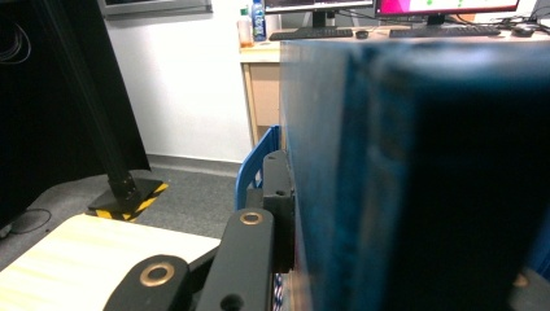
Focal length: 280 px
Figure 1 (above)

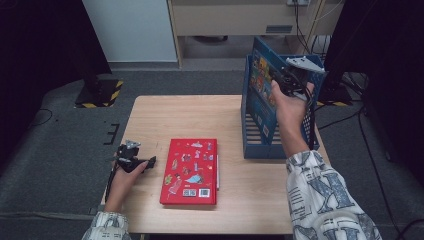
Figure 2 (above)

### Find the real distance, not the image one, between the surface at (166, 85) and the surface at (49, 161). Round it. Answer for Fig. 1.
0.7 meters

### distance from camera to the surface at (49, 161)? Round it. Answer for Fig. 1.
1.4 meters

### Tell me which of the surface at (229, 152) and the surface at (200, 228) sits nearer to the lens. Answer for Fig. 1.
the surface at (200, 228)

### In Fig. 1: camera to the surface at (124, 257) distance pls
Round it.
0.5 meters

